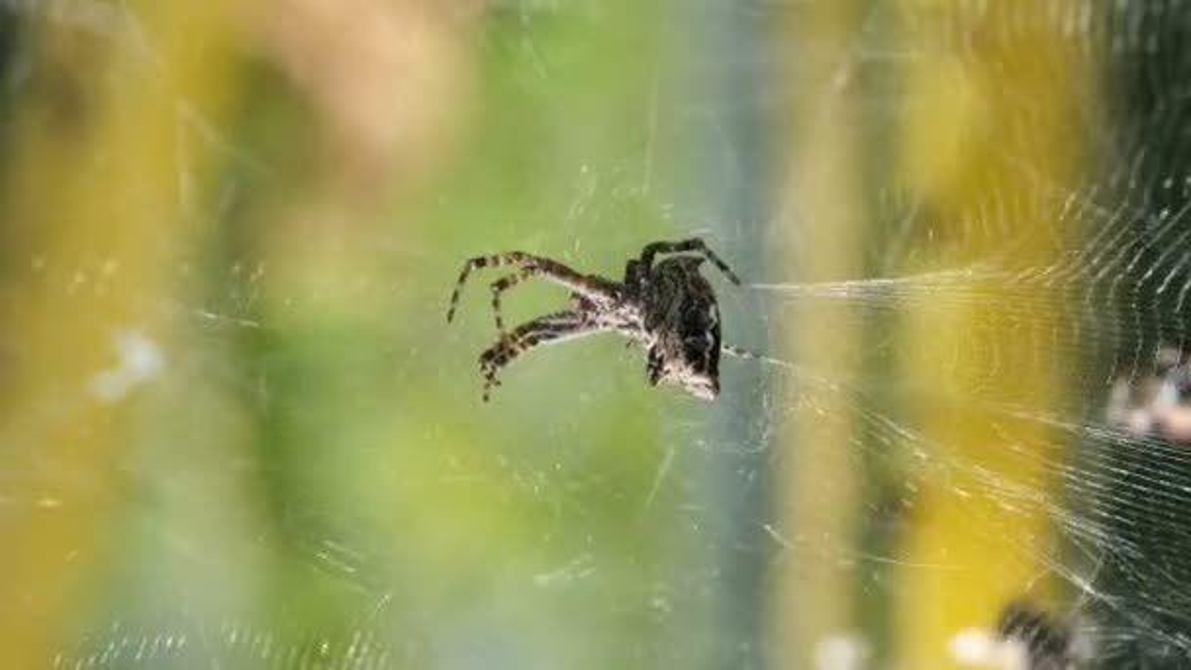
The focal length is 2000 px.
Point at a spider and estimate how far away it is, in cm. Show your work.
Position in the image: (619, 308)
Endpoints: (451, 300), (753, 355)
Size in the image = √((753 − 451)² + (355 − 300)²) = 307 px
Real size ≈ 2.5 cm
Depth = focal length × real size / size in the image = 2000 × 2.5 / 307 = 16.3 cm
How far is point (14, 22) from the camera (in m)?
0.175
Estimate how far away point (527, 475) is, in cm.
17.8
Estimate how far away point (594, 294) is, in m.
0.166
